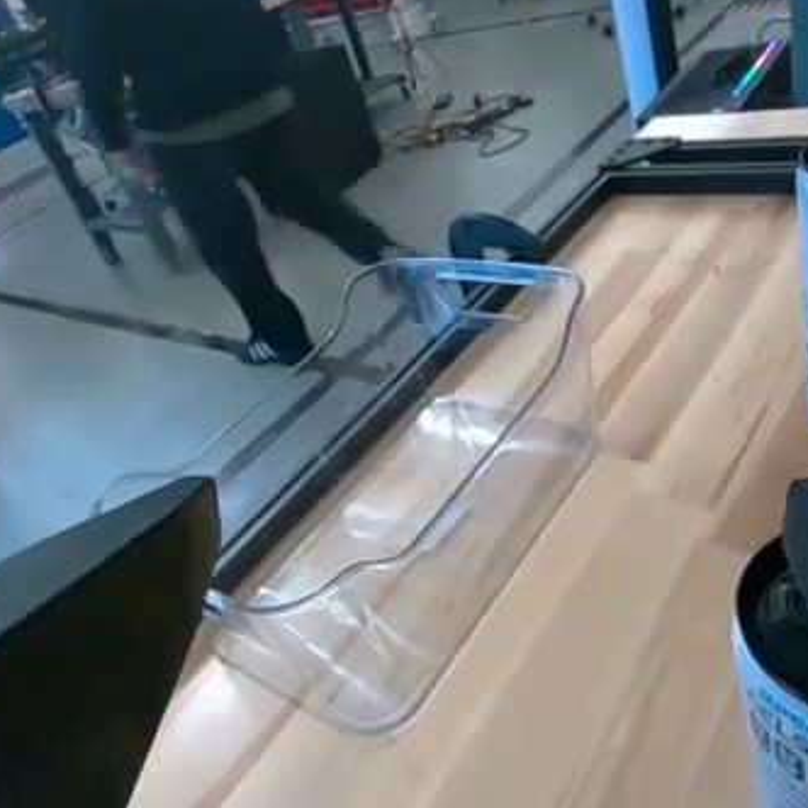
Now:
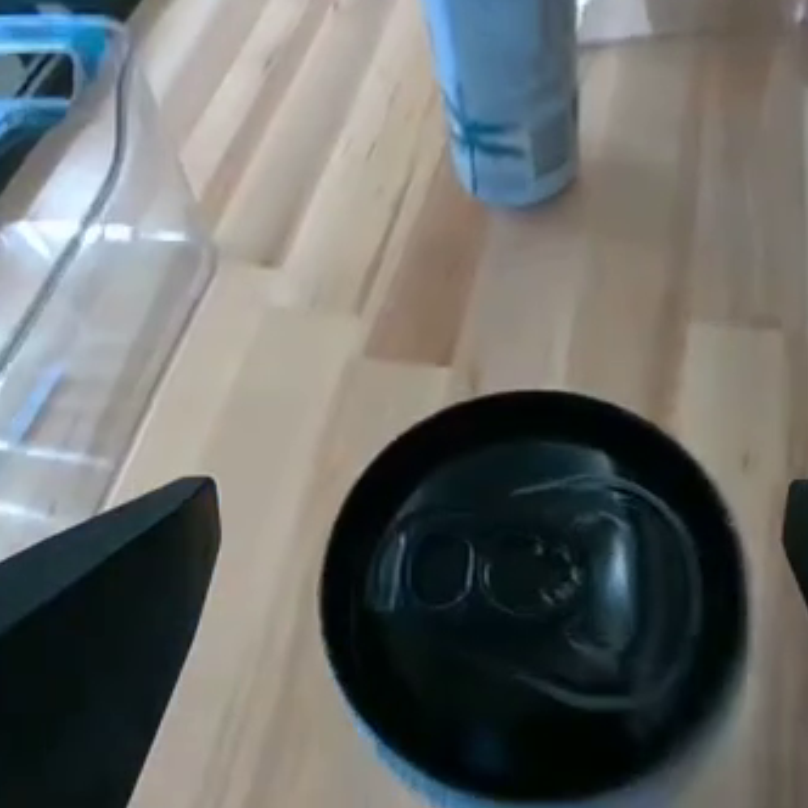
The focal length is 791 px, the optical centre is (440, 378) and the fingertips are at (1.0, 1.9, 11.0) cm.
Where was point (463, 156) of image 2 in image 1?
out of view
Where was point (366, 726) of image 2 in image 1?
[757, 668]
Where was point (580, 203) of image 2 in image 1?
out of view
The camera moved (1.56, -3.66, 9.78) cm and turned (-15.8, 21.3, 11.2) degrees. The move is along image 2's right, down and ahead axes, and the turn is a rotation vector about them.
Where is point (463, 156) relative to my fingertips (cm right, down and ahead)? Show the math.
Match in image 1: out of view, so can't triangulate
Estimated depth ≈ 33.7 cm
Right of the camera = (x − centre x) × depth / focal length = (463 − 440) × 33.7 / 791 = 1.0 cm
Down from the camera = (y − centre y) × depth / focal length = (156 − 378) × 33.7 / 791 = -9.5 cm
From the fingertips = (right, down, depth) − fingertips = (1.0, -9.5, 33.7) − (1.0, 1.9, 11.0) = (0.0, -11.4, 22.7) cm
Would closing now pinch that exact spot? no
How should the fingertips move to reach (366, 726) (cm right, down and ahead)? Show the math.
Match in image 1: (757, 668)
Lens distortion: small
With the camera's turn undone = (757, 668) rotated by (15.8, -21.3, -11.2) degrees = (463, 393)
Shift in y = 393 − 726 = -333 px
Pixels from centre = 393 − 378 = 15 px
Depth = (focal length × move down − pixels from centre × move ahead) / shift = (791 × (-3.66) − 15 × 9.78) / (-333) = (-2895.06 − 146.7) / (-333) = -3041.76 / (-333) = 9.1 cm
Right of the camera = (x − centre x) × depth / focal length = (366 − 440) × 9.1 / 791 = -0.9 cm
Down from the camera = (y − centre y) × depth / focal length = (726 − 378) × 9.1 / 791 = 4.0 cm
From the fingertips = (right, down, depth) − fingertips = (-0.9, 4.0, 9.1) − (1.0, 1.9, 11.0) = (-1.9, 2.1, -1.9) cm
Would closing now pinch that exact spot? maybe
